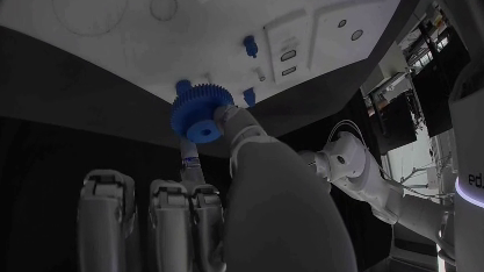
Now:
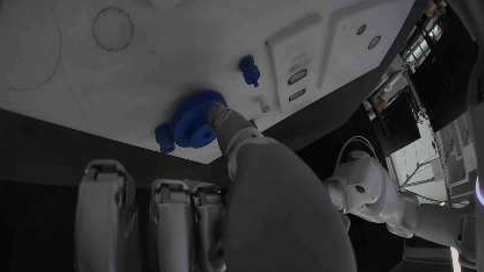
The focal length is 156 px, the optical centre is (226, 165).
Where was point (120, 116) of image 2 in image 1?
[152, 69]
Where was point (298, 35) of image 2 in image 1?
[287, 24]
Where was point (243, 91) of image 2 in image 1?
[245, 61]
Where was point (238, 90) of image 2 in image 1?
[241, 60]
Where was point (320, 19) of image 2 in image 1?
[305, 13]
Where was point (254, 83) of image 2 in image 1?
[253, 55]
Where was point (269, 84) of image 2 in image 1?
[265, 58]
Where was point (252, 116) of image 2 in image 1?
[252, 85]
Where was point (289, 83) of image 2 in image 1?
[282, 59]
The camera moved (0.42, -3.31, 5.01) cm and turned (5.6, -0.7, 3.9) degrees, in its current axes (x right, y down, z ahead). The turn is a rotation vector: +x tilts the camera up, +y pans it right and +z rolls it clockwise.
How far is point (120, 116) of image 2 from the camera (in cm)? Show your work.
Match in image 1: (152, 69)
Lens distortion: too large to triangulate
Depth by eye ≈ 11.5 cm
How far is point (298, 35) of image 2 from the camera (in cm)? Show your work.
Match in image 1: (287, 24)
Lens distortion: too large to triangulate
Depth by eye ≈ 10.2 cm
